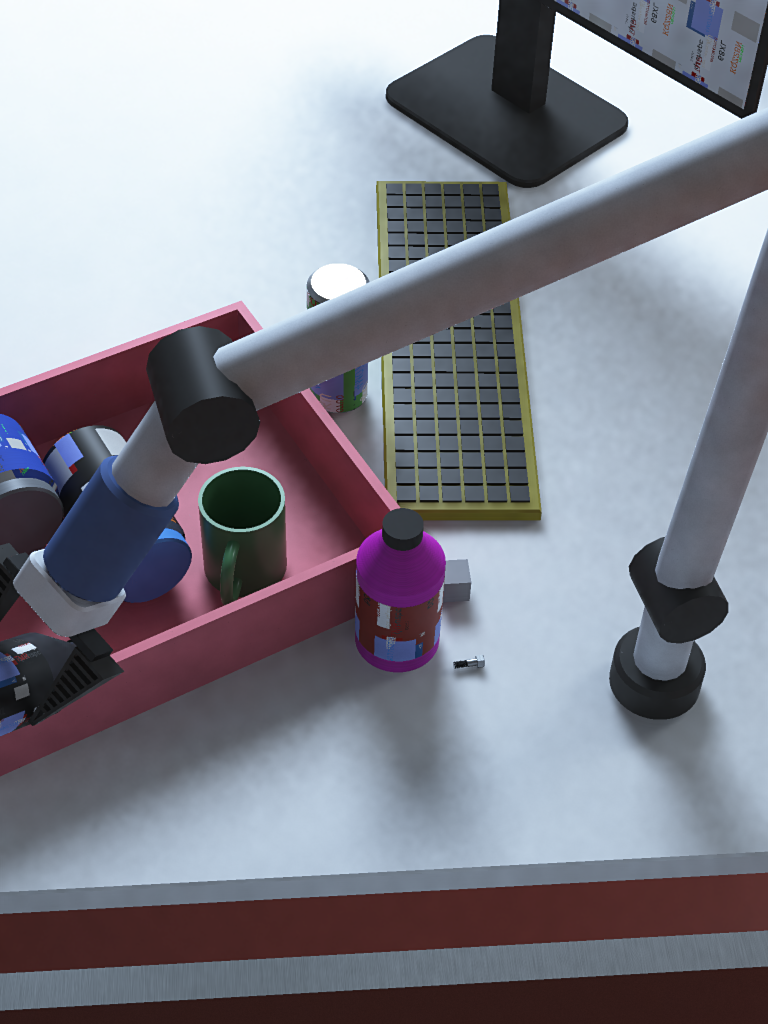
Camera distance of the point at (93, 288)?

5.2 feet

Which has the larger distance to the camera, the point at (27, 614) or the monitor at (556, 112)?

the monitor at (556, 112)

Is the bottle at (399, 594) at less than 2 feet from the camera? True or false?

false

